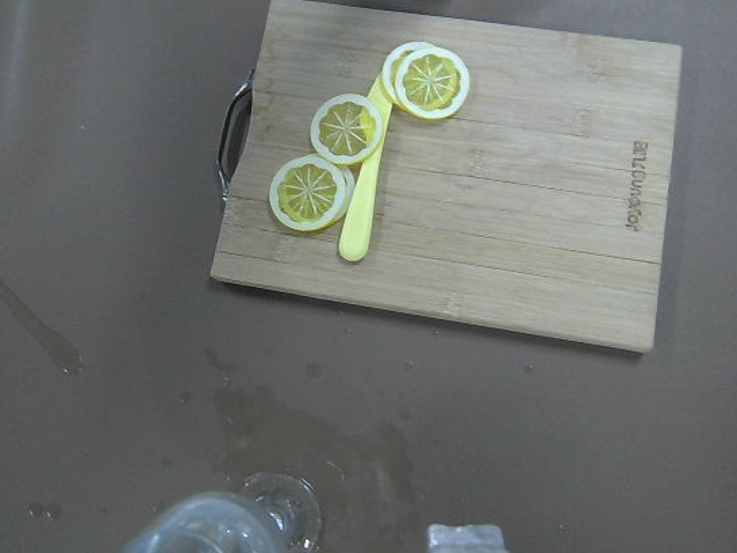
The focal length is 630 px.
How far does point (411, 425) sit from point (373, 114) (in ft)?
0.777

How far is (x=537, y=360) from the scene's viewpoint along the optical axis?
461mm

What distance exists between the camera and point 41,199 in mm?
522

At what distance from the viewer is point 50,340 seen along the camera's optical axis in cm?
49.7

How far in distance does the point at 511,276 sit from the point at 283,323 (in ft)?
0.580

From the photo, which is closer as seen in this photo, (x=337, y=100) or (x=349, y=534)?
(x=349, y=534)

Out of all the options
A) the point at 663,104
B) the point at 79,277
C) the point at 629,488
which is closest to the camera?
the point at 629,488

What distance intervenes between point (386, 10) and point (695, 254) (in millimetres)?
311

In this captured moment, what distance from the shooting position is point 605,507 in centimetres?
43.7

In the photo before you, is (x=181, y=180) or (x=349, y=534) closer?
(x=349, y=534)

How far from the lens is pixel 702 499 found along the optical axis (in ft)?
1.418

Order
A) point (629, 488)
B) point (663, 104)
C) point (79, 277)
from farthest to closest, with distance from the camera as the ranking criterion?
point (79, 277) > point (663, 104) > point (629, 488)

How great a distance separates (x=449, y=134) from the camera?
0.483 m

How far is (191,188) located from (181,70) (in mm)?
105

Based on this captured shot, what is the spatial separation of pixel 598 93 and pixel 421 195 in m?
0.157

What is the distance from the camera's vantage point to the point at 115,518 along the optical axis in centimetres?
46.6

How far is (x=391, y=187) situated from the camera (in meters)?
0.479

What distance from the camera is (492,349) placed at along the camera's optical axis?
466 mm

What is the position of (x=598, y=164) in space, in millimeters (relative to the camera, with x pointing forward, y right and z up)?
(469, 173, 84)

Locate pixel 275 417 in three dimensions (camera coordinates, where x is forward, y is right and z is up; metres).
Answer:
(0.470, -0.070, -0.106)

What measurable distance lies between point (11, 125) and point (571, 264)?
0.477m

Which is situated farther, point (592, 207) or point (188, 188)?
point (188, 188)

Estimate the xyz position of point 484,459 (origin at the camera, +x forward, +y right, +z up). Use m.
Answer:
(0.451, 0.084, -0.132)
